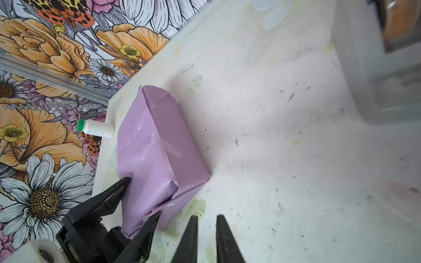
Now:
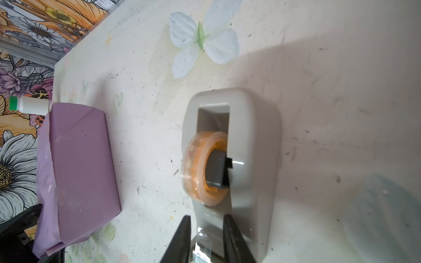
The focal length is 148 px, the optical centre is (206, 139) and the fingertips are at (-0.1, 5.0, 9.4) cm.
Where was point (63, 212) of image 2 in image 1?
[171, 157]
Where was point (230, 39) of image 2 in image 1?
out of view
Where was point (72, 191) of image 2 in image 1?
[173, 144]
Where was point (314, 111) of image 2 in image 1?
out of view
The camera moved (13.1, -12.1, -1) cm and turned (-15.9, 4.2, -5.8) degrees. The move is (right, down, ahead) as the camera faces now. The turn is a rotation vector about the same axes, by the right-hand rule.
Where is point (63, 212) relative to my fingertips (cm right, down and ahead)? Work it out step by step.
Same point in image 1: (171, 157)
Lens distortion: small
Corrected for the turn = (171, 157) rotated by (15.9, -4.2, 5.8) degrees = (159, 111)
Disparity in y = 111 - 212 = -101 px
Pixels from centre = 111 - 139 = -28 px
Depth = (focal length × move down - pixels from centre × move ahead) / disparity = (148 × (-12.1) - (-28) × (-1)) / (-101) = (-1790.8 - 28) / (-101) = -1818.8 / (-101) = 18.0 cm
Right of the camera ≈ -17.5 cm
Down from the camera ≈ 8.4 cm
Offset = (right, down, depth) - fingertips = (-17.5, 8.4, 18.0) - (-0.1, 5.0, 9.4) = (-17.4, 3.4, 8.6) cm
Would the fingertips close on that exact spot? no
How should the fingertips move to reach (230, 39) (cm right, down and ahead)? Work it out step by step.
Same point in image 1: out of view, so can't triangulate
Estimated depth ≈ 13.9 cm
Right of the camera ≈ 2.3 cm
Down from the camera ≈ -8.8 cm
Offset = (right, down, depth) - fingertips = (2.3, -8.8, 13.9) - (-0.1, 5.0, 9.4) = (2.4, -13.8, 4.5) cm
Would the fingertips close on that exact spot? no
